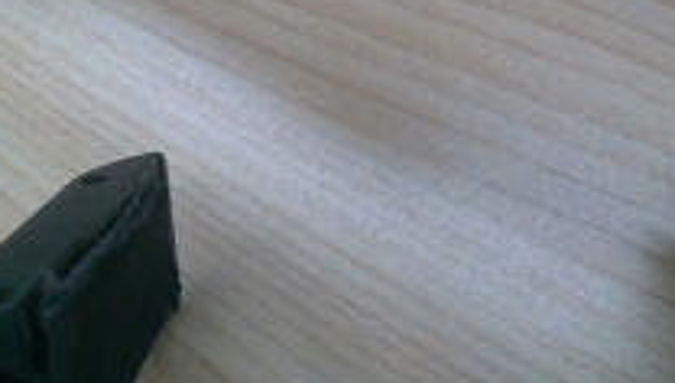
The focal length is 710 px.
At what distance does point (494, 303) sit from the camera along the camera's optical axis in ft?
0.34

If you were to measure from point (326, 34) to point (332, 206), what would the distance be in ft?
0.11

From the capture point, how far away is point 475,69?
0.393 feet

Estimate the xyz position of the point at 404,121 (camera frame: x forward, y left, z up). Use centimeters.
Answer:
(11.7, -1.1, 1.2)

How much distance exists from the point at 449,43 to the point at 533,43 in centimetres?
1.5

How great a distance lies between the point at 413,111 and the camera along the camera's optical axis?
0.385 ft

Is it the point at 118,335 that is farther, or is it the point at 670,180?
the point at 670,180

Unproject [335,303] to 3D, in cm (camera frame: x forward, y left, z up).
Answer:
(10.5, 0.0, -1.6)

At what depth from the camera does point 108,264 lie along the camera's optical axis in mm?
72

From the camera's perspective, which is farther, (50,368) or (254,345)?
(254,345)

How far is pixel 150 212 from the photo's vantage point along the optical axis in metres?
0.08

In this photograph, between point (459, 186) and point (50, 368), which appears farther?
point (459, 186)

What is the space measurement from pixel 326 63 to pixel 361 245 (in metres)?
0.03

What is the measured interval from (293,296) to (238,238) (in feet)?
0.04

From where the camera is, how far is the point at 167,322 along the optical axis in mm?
106

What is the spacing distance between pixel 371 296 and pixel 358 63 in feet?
0.14

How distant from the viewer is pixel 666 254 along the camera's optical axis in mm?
105

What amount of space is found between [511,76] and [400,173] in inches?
1.05

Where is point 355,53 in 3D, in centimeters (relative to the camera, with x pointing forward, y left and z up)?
(12.3, -0.3, 2.4)

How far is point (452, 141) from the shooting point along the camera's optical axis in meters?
0.12

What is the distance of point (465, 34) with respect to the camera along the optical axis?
12.3cm
